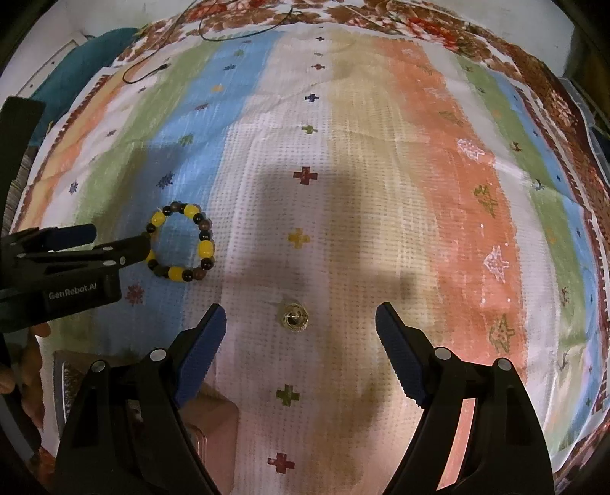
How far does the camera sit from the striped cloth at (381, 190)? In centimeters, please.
18.7 cm
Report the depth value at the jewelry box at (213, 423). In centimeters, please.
10.1 cm
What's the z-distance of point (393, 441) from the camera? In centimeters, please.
11.8 cm
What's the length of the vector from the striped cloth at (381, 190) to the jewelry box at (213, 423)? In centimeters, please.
21.0 cm
